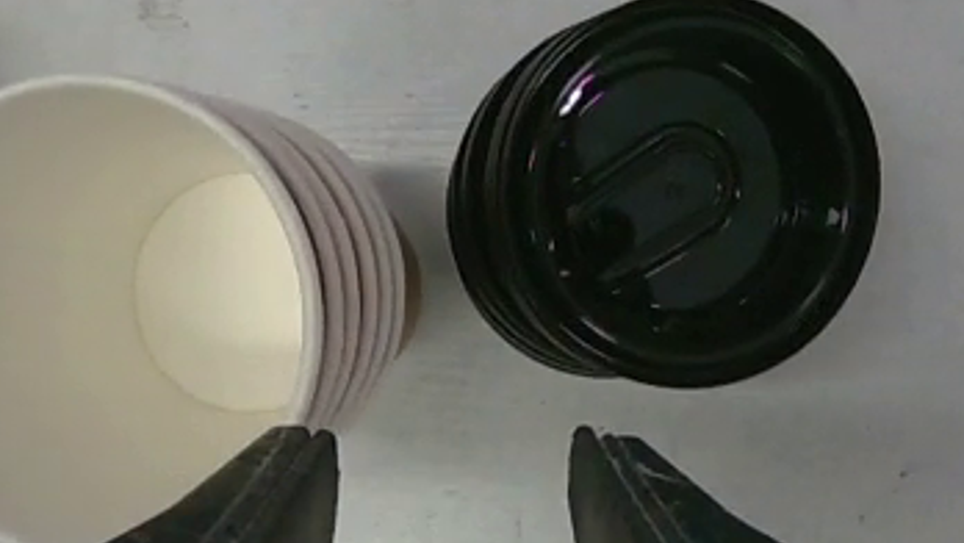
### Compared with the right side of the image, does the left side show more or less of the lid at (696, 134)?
less

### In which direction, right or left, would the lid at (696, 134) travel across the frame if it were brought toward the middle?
left

